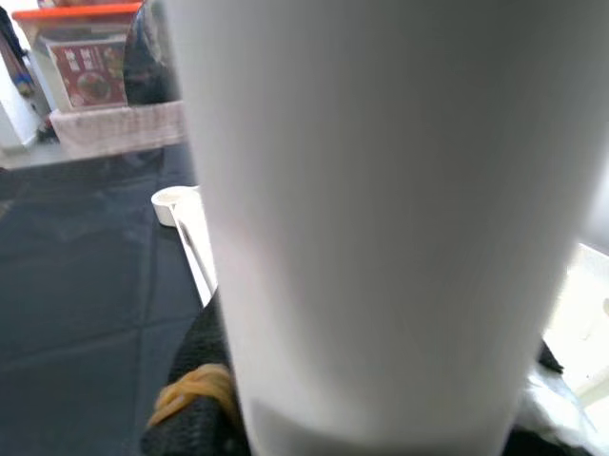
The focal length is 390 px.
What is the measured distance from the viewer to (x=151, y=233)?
1.748 feet

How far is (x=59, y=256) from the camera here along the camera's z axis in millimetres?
498

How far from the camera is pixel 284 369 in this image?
2.53 inches

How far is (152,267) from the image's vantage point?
1.527 feet

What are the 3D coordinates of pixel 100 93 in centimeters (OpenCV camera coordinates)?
(-61.7, -37.8, 113.0)

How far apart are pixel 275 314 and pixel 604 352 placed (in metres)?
0.367

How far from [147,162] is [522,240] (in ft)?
2.607

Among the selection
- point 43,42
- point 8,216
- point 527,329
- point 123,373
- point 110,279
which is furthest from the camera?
point 43,42

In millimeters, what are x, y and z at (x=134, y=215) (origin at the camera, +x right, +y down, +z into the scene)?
(-263, -8, 580)

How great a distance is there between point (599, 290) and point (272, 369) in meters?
0.394

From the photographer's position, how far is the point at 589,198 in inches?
2.14

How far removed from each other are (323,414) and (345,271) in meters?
0.029

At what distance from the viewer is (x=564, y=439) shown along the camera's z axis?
6.5cm

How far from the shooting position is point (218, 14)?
47mm

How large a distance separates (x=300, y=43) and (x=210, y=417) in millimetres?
60

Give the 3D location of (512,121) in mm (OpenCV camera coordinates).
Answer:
(24, -12, 45)

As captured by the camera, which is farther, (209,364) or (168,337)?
(168,337)

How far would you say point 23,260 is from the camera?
493mm

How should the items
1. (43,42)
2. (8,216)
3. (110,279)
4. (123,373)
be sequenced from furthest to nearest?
(43,42)
(8,216)
(110,279)
(123,373)

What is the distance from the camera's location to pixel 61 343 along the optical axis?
1.207 ft

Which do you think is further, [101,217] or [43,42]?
[43,42]

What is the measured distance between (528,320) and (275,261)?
0.040 metres

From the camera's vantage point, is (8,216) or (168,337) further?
(8,216)
